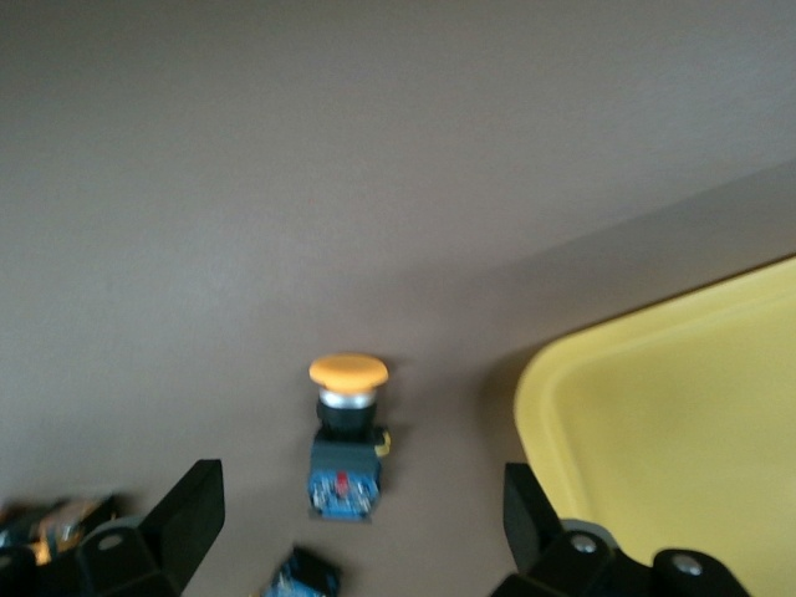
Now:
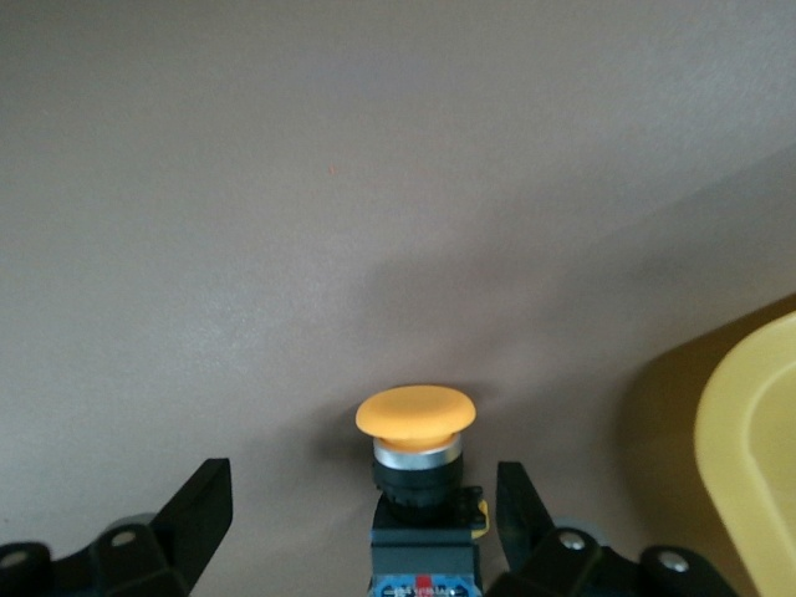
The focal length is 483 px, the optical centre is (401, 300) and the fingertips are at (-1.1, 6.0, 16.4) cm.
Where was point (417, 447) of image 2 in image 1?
[348, 394]
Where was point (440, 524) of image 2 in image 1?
[356, 440]
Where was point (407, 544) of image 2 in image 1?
[334, 451]
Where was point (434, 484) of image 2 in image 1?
[356, 418]
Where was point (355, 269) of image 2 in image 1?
[319, 270]
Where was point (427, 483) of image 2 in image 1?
[351, 417]
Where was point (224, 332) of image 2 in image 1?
[221, 304]
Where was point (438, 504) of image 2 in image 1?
[356, 430]
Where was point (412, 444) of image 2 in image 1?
[345, 392]
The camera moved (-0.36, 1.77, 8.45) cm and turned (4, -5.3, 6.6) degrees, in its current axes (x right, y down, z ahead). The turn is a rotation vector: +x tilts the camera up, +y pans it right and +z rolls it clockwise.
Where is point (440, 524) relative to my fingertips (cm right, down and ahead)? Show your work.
In image 1: (356, 440)
Lens distortion: small
With the camera's turn undone = (356, 440) rotated by (-4, 5.3, -6.6) degrees = (419, 479)
Parallax in y = 479 - 524 = -45 px
Pixels from centre = 479 - 300 = 179 px
Depth = (focal length * move down - pixels from centre * move ahead) / parallax = (483 * 1.77 - 179 * 8.45) / (-45) = (854.91 - 1512.55) / (-45) = -657.64 / (-45) = 14.6 cm
Right of the camera = (x - centre x) * depth / focal length = (440 - 401) * 14.6 / 483 = 1.2 cm
Down from the camera = (y - centre y) * depth / focal length = (524 - 300) * 14.6 / 483 = 6.8 cm
Offset = (right, down, depth) - fingertips = (1.2, 6.8, 14.6) - (-1.1, 6.0, 16.4) = (2.3, 0.8, -1.8) cm
Is that point where the fingertips would close? maybe
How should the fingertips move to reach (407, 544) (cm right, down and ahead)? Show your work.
In image 1: (334, 451)
Lens distortion: small
With the camera's turn undone = (334, 451) rotated by (-4, 5.3, -6.6) degrees = (398, 492)
Parallax in y = 492 - 544 = -52 px
Pixels from centre = 492 - 300 = 192 px
Depth = (focal length * move down - pixels from centre * move ahead) / parallax = (483 * 1.77 - 192 * 8.45) / (-52) = (854.91 - 1622.4) / (-52) = -767.49 / (-52) = 14.8 cm
Right of the camera = (x - centre x) * depth / focal length = (407 - 401) * 14.8 / 483 = 0.2 cm
Down from the camera = (y - centre y) * depth / focal length = (544 - 300) * 14.8 / 483 = 7.5 cm
Offset = (right, down, depth) - fingertips = (0.2, 7.5, 14.8) - (-1.1, 6.0, 16.4) = (1.3, 1.5, -1.6) cm
Is that point where the fingertips would close? maybe
